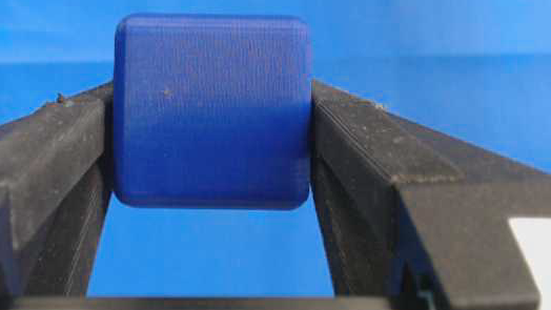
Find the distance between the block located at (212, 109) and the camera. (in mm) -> about 144 millimetres
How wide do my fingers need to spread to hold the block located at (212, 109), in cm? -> about 4.2 centimetres
